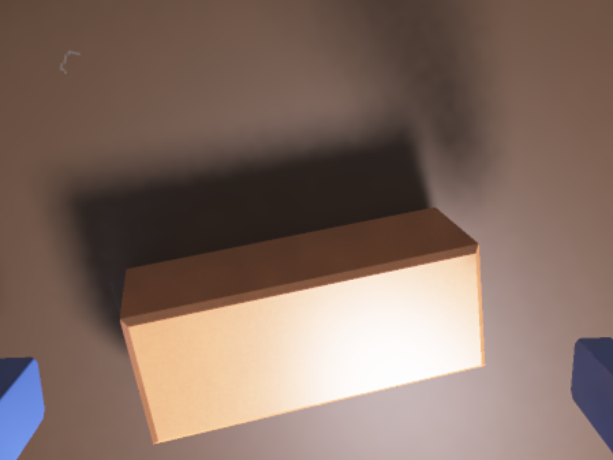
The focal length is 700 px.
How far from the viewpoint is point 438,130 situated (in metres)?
0.161

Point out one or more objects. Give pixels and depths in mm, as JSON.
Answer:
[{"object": "block", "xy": [302, 321], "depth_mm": 139}]

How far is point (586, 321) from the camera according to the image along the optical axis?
187 mm

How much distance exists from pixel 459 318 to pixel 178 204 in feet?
0.216

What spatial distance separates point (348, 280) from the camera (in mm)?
138

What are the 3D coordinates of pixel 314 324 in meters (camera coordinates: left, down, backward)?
(-0.002, 0.019, -0.140)

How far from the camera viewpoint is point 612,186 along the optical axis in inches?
6.86

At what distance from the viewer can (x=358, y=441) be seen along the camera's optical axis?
0.609 ft

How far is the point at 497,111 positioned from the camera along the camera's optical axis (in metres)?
0.162

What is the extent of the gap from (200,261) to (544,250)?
87mm

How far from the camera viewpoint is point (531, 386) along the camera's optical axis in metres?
0.191

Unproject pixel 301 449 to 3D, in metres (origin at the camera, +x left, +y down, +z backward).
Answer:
(0.001, 0.058, -0.183)

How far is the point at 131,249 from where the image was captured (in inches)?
6.15

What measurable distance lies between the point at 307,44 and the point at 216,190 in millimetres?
37
